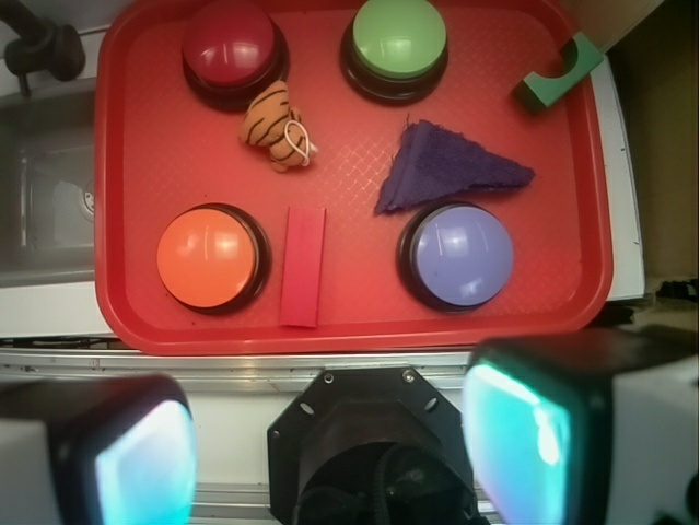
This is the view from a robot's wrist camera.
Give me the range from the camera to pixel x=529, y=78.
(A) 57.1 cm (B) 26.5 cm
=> B
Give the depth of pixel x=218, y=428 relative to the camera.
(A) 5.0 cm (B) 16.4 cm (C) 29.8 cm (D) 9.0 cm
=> C
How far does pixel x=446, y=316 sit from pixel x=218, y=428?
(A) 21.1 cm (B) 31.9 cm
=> A
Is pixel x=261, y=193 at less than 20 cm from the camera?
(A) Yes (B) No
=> B
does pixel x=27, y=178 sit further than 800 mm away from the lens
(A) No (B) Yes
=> A
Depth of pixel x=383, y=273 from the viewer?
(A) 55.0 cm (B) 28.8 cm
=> B
